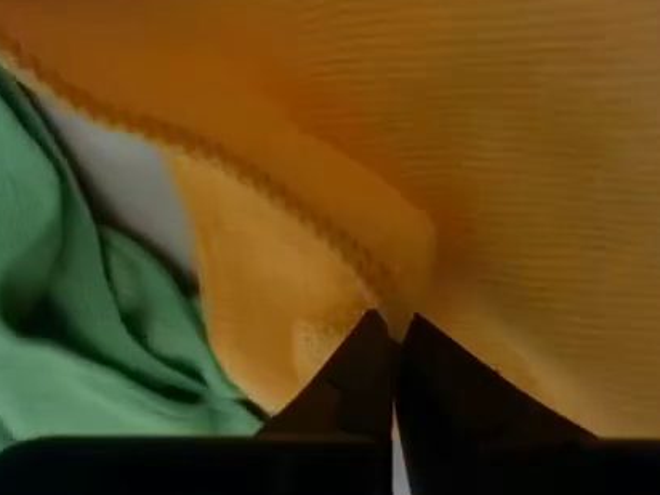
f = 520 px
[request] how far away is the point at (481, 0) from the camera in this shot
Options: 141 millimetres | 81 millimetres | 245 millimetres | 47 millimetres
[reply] 81 millimetres
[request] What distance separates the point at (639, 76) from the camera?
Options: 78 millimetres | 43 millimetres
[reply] 78 millimetres
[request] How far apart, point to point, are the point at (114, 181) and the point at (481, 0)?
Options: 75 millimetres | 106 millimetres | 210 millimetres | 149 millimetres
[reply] 106 millimetres
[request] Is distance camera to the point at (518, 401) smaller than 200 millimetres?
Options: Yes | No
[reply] Yes
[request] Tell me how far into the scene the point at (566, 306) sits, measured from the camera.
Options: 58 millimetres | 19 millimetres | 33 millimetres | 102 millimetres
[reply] 102 millimetres
